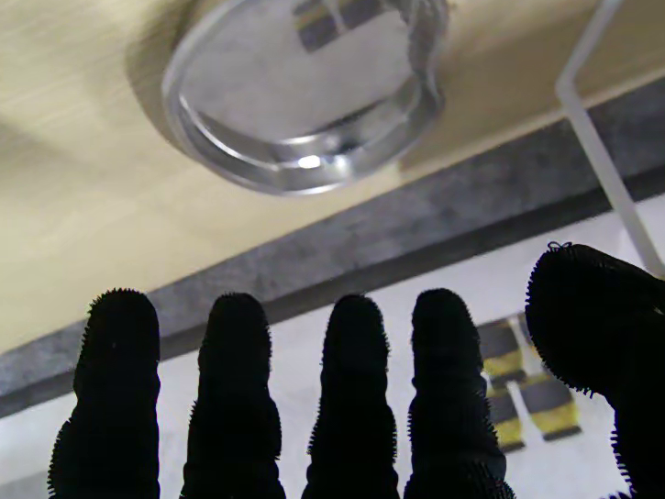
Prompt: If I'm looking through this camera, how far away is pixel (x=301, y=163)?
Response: Roughly 0.314 metres

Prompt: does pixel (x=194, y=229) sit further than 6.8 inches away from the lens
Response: Yes

